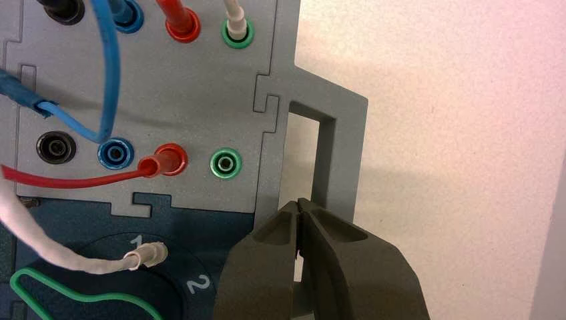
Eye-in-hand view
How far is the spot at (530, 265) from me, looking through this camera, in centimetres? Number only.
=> 23.5
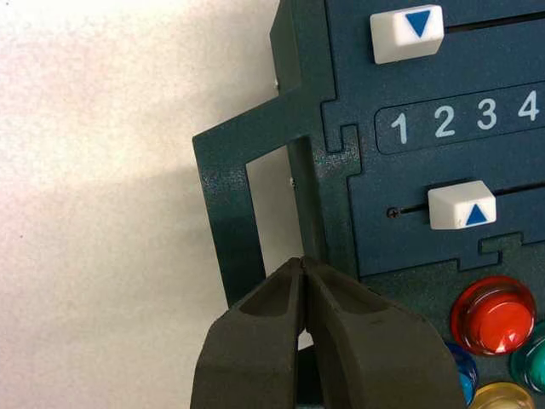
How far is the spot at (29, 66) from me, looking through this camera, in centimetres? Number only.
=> 17.5
